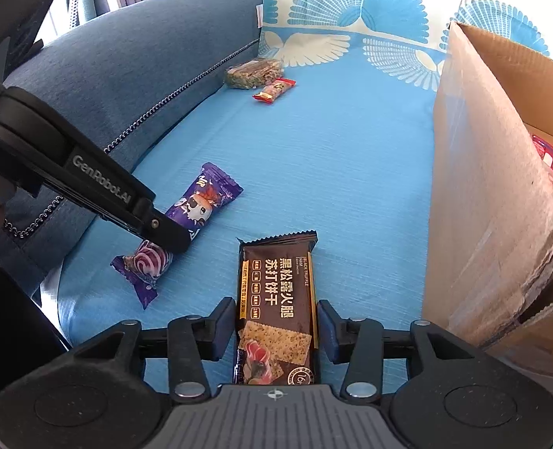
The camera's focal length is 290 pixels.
I want to know how far the surface at (429,427) is from the camera.
40 mm

Which one is more in the foreground, the cardboard box at (485,194) or the surface at (367,255)? Answer 'skip' if you can't see it.
the cardboard box at (485,194)

Where in the image do you see the brown cracker pack, and how far from the camera (in millimeters)? Answer 'skip' if you can't see it.
(274,286), 144 mm

please estimate depth for the surface at (288,335)
127 mm

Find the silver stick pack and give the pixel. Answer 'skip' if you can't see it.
skip

